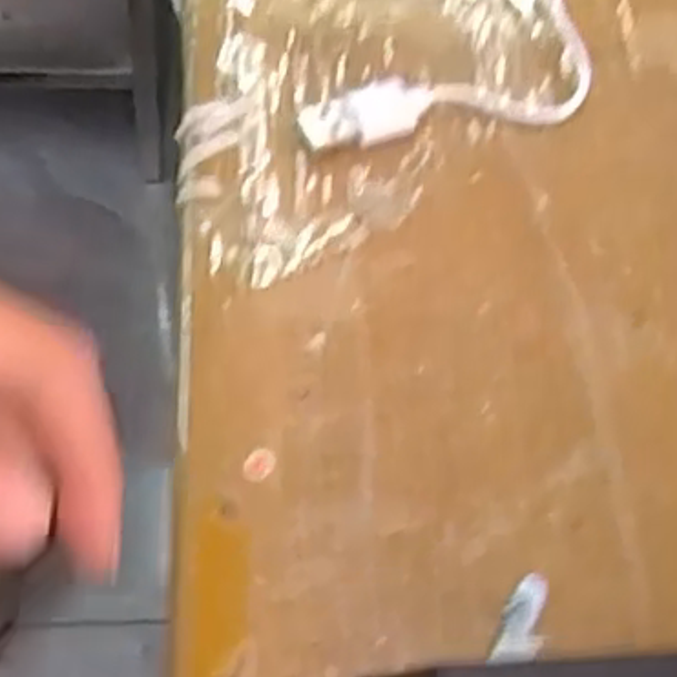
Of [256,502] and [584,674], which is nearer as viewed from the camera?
[584,674]

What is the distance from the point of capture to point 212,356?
0.267 m

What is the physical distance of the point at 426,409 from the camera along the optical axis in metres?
0.262

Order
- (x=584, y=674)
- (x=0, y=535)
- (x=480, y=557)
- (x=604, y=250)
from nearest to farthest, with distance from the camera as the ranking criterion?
(x=584, y=674)
(x=0, y=535)
(x=480, y=557)
(x=604, y=250)

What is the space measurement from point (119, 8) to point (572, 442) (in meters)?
1.275

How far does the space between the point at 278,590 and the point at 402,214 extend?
9.7 centimetres

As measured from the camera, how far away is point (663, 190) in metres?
0.296

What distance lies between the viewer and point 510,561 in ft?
0.807

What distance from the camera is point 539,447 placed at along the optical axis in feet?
0.847

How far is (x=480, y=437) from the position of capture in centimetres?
25.8

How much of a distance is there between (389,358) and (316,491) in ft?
0.118

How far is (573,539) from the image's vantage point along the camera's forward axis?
24.9 centimetres

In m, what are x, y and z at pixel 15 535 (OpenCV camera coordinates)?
(-0.059, 0.036, 0.215)

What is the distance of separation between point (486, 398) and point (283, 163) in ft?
0.261

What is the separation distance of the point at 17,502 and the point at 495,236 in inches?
5.13

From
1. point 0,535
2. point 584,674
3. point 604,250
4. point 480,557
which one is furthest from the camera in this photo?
point 604,250

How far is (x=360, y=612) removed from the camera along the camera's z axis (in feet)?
0.782

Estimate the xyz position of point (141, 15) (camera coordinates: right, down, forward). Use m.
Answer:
(-0.240, -0.394, 1.433)

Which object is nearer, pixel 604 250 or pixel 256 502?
pixel 256 502

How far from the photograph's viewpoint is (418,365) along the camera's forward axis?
10.53 inches

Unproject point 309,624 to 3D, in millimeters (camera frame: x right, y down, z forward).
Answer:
(-6, 57, 236)

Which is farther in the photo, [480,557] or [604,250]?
[604,250]

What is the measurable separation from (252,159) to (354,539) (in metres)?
0.102
